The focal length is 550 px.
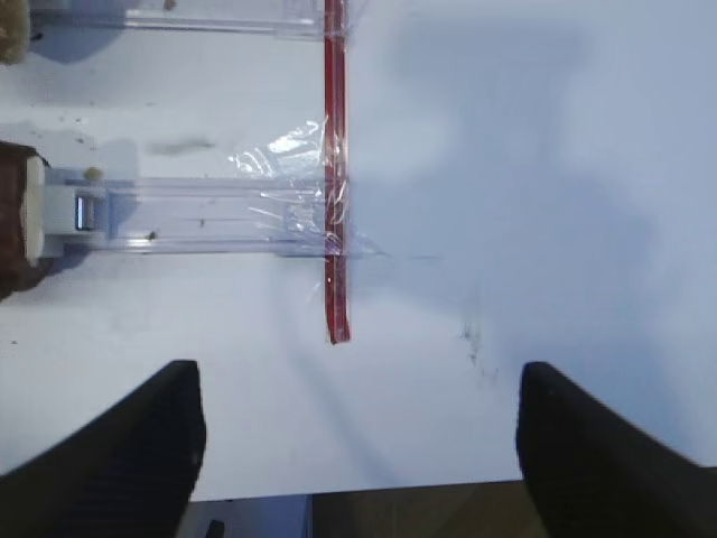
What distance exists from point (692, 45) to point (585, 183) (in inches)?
3.90

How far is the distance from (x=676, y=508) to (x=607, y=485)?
0.014m

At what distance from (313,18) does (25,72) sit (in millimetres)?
138

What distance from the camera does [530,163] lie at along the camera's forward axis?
0.951 ft

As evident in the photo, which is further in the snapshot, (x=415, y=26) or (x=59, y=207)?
(x=415, y=26)

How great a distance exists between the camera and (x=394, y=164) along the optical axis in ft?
0.920

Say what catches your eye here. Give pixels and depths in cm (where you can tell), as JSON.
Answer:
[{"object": "red strip", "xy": [334, 168], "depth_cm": 27.6}, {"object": "clear rail", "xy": [203, 214]}]

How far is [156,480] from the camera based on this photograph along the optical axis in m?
0.095

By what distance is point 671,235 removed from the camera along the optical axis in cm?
30.0

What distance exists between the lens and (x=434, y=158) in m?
0.283

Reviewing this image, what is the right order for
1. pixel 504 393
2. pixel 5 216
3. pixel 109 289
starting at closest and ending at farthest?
pixel 5 216, pixel 109 289, pixel 504 393

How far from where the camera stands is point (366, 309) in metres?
0.278

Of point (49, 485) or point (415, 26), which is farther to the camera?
point (415, 26)

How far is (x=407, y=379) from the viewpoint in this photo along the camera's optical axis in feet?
0.922

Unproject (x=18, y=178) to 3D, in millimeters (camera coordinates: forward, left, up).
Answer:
(208, 129, 28)

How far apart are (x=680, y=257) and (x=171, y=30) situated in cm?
28.9

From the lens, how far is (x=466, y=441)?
285 millimetres

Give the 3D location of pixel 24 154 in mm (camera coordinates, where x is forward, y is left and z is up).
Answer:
(214, 131, 38)
